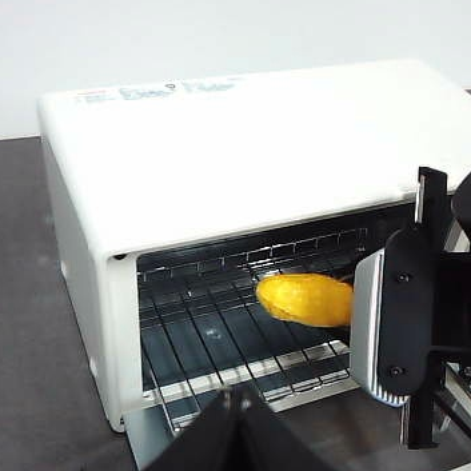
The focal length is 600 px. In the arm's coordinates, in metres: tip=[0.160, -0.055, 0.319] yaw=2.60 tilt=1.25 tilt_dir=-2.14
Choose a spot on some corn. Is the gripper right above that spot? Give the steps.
Corn: at (306, 299)
Going straight down, the gripper lands: below the image
Offset right in the image ~ 0.046 m
Offset up in the image ~ 0.174 m
Image right, in the arm's axes = (cos(yaw), sin(yaw)) = (cos(2.60), sin(2.60)) = (-0.857, 0.516)
Image up, in the arm's axes = (-sin(yaw), cos(yaw)) = (-0.516, -0.857)
Move = offset right * image right + offset up * image up = 0.046 * (-0.857, 0.516) + 0.174 * (-0.516, -0.857) = (-0.129, -0.125) m
Goal = tip + move = (0.160, -0.055) + (-0.129, -0.125) = (0.031, -0.180) m
Length of the move = sqrt((-0.129)**2 + (-0.125)**2) = 0.180 m
Lined up (within 0.02 m)? 0.180 >= 0.02, so no
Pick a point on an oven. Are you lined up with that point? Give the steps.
Oven: at (240, 148)
Going straight down, the gripper lands: below the image
Offset right in the image ~ 0.009 m
Offset up in the image ~ 0.316 m
Image right, in the arm's axes = (cos(yaw), sin(yaw)) = (cos(2.60), sin(2.60)) = (-0.857, 0.516)
Image up, in the arm's axes = (-sin(yaw), cos(yaw)) = (-0.516, -0.857)
Move = offset right * image right + offset up * image up = 0.009 * (-0.857, 0.516) + 0.316 * (-0.516, -0.857) = (-0.171, -0.266) m
Goal = tip + move = (0.160, -0.055) + (-0.171, -0.266) = (-0.011, -0.321) m
Length of the move = sqrt((-0.171)**2 + (-0.266)**2) = 0.316 m
Lined up (within 0.02 m)? 0.316 >= 0.02, so no
